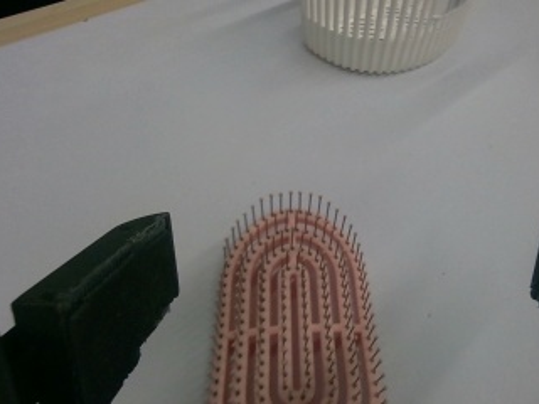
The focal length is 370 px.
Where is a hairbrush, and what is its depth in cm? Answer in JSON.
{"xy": [297, 312], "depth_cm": 17.5}
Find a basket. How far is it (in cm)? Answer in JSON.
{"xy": [381, 34], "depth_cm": 26.3}
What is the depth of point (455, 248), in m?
0.209
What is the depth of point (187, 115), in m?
0.263
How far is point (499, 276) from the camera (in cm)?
20.0
